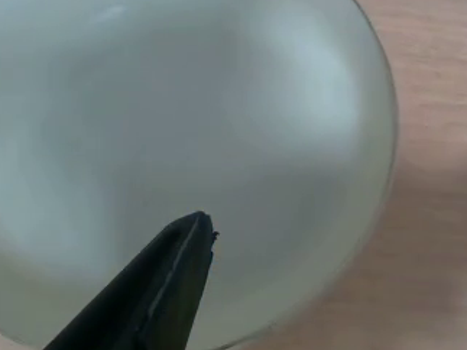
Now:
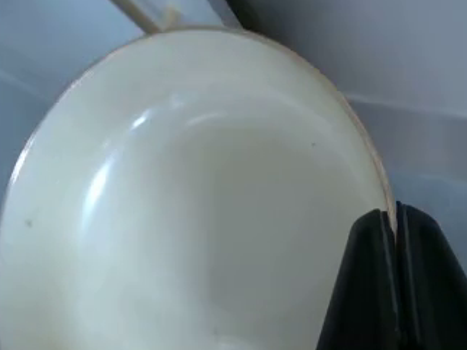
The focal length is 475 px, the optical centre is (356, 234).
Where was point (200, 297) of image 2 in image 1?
out of view
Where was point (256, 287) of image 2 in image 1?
out of view
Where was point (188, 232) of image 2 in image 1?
out of view
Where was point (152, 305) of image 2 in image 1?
out of view
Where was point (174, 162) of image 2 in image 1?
out of view
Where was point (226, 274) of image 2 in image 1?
out of view
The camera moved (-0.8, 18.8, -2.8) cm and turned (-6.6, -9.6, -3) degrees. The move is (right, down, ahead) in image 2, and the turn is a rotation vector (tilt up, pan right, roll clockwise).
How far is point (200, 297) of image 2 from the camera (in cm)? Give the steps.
Same point in image 1: out of view, so can't triangulate
Depth ≈ 18.3 cm
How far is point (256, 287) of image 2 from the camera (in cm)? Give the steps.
Same point in image 1: out of view, so can't triangulate
Depth ≈ 17.9 cm
